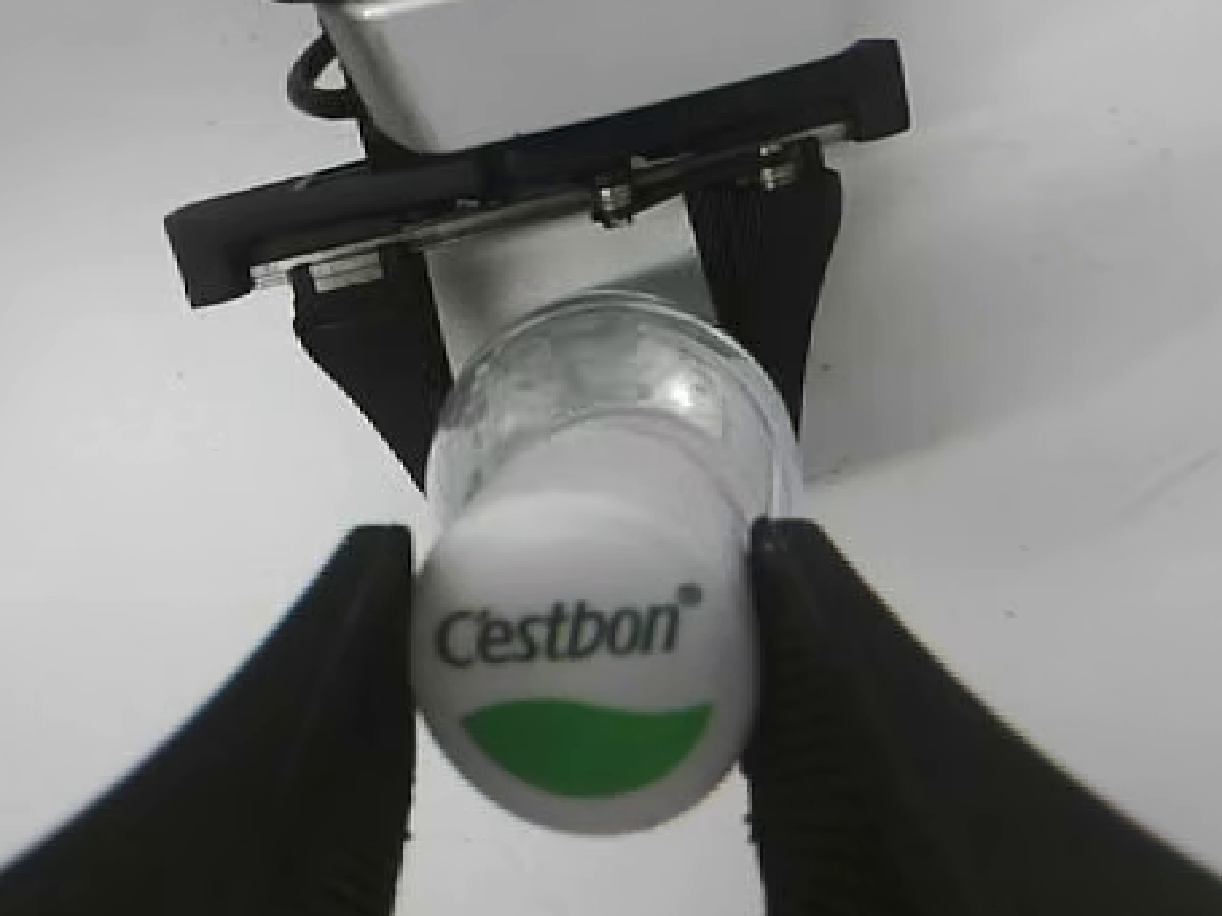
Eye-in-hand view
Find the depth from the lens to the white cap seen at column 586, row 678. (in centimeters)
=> 10.7 centimeters.
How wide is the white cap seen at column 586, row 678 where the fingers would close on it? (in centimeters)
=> 2.8 centimeters.
